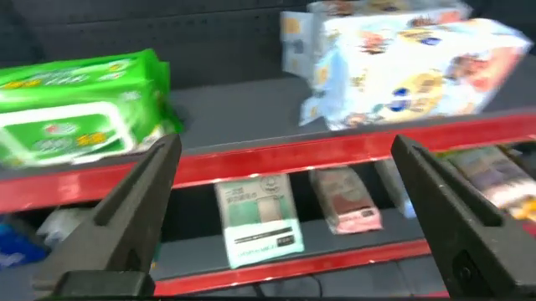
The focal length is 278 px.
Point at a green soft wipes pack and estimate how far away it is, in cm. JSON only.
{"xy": [79, 104], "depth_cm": 26.2}
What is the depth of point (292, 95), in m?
0.41
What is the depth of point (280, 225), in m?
0.63
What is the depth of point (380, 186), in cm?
77.4
